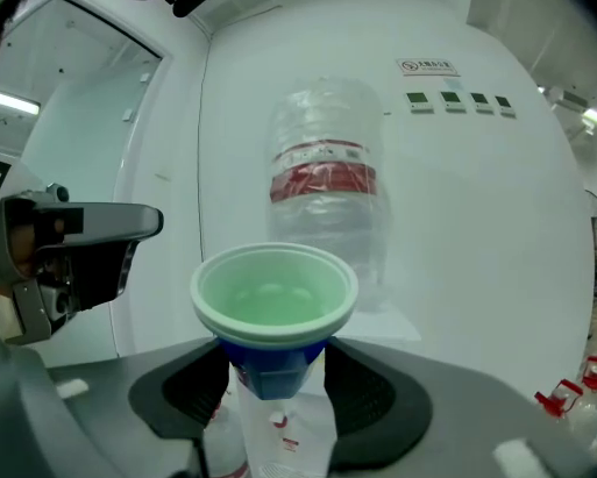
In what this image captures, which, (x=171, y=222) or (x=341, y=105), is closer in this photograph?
(x=341, y=105)

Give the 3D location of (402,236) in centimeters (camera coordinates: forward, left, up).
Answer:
(48.1, -30.1, 0.9)

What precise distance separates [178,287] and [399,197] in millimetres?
978

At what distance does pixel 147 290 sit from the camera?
619 mm

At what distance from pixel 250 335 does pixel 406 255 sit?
52.9cm

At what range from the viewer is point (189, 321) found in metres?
0.67

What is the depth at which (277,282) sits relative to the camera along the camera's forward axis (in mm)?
101

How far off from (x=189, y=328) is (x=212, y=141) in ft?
3.03

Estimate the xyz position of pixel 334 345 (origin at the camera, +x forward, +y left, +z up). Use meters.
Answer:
(0.089, -0.022, -0.060)

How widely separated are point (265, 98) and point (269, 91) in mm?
46

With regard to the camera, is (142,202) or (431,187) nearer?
(431,187)

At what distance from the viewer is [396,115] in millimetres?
519

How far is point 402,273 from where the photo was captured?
46.9cm

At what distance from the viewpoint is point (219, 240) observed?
0.66 metres

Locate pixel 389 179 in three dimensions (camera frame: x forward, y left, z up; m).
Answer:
(0.509, -0.281, 0.183)

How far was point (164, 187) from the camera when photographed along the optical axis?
2.503 feet

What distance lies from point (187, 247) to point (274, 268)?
78.8cm

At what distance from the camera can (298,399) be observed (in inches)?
10.12

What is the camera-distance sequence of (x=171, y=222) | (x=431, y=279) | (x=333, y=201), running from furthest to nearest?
(x=171, y=222) → (x=431, y=279) → (x=333, y=201)

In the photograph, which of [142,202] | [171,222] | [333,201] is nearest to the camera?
[333,201]

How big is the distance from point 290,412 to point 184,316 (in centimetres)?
68.4

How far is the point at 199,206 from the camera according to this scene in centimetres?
71.6

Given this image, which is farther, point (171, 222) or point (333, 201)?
point (171, 222)
